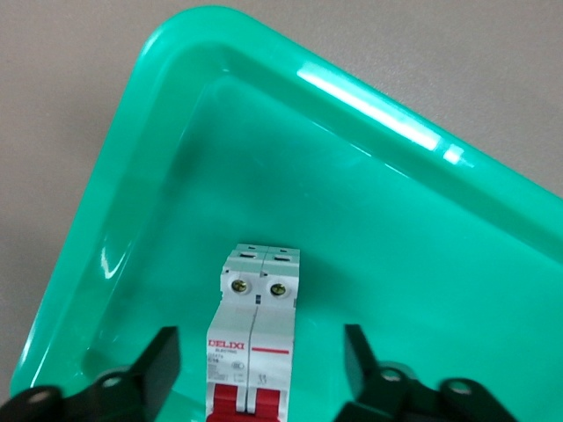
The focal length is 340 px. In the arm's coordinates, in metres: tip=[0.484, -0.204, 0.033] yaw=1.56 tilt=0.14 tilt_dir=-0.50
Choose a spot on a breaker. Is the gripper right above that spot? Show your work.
Breaker: pixel (255, 344)
Where the gripper would land: (261, 336)
Offset right in the picture ≈ 0.001 m
Offset up in the picture ≈ 0.012 m, ignoring height (the point only appears below the landing spot because of the viewpoint)
Picture right, in the arm's axes = (cos(yaw), sin(yaw)) = (cos(1.56), sin(1.56)) = (0.011, 1.000)
Picture up, in the arm's axes = (-sin(yaw), cos(yaw)) = (-1.000, 0.011)
Move = offset right × picture right + offset up × picture up = 0.001 × (0.011, 1.000) + 0.012 × (-1.000, 0.011) = (-0.012, 0.001) m
Target = tip + move = (0.484, -0.204) + (-0.012, 0.001) = (0.472, -0.203) m
Distance to move = √((-0.012)² + 0.001²) = 0.012 m
Lined up (within 0.02 m)? 0.012 < 0.02, so yes
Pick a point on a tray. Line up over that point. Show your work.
Tray: pixel (396, 229)
Where the gripper would land: (261, 336)
Offset right in the picture ≈ 0.071 m
Offset up in the picture ≈ 0.043 m
Picture right, in the arm's axes = (cos(yaw), sin(yaw)) = (cos(1.56), sin(1.56)) = (0.011, 1.000)
Picture up, in the arm's axes = (-sin(yaw), cos(yaw)) = (-1.000, 0.011)
Move = offset right × picture right + offset up × picture up = 0.071 × (0.011, 1.000) + 0.043 × (-1.000, 0.011) = (-0.042, 0.071) m
Target = tip + move = (0.484, -0.204) + (-0.042, 0.071) = (0.442, -0.133) m
Distance to move = √((-0.042)² + 0.071²) = 0.082 m
Lined up before moving (within 0.02 m)? 0.082 ≥ 0.02, so no
